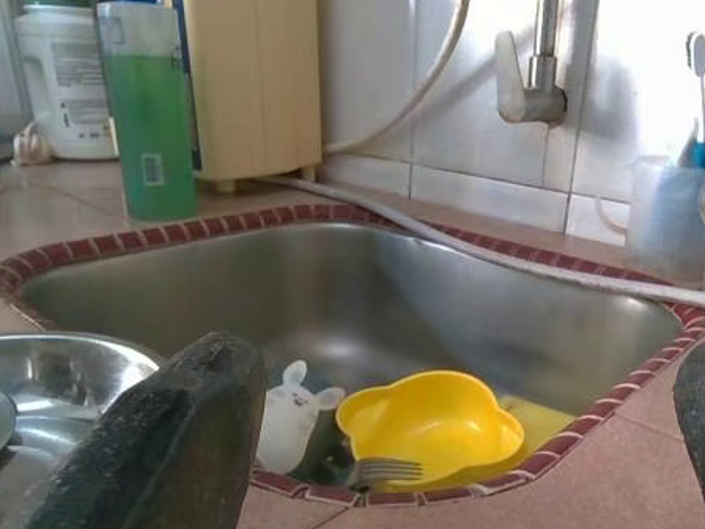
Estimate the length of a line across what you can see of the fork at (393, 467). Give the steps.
Physical size ≈ 4.8 cm
Edges: (350, 476), (418, 463)
Size in pixels = sqrt((418 - 350)^2 + (476 - 463)^2) = 69 px
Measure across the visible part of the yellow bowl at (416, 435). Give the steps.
Physical size ≈ 11.2 cm
Edges: (353, 454), (502, 410)
Size in pixels = sqrt((502 - 353)^2 + (454 - 410)^2) = 155 px
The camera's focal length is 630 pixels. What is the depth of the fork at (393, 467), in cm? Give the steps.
Depth = focal length * physical size / size in pixels = 630 * 4.8 / 69 = 43.8 cm
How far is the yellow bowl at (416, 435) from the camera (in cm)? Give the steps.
Depth = focal length * physical size / size in pixels = 630 * 11.2 / 155 = 45.5 cm
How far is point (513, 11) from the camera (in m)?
0.562
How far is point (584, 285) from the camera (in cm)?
47.6
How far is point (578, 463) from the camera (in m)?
0.245
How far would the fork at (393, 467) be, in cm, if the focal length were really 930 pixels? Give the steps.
Depth = focal length * physical size / size in pixels = 930 * 4.8 / 69 = 64.7 cm
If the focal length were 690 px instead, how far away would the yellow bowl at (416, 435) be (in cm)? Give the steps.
Depth = focal length * physical size / size in pixels = 690 * 11.2 / 155 = 49.9 cm
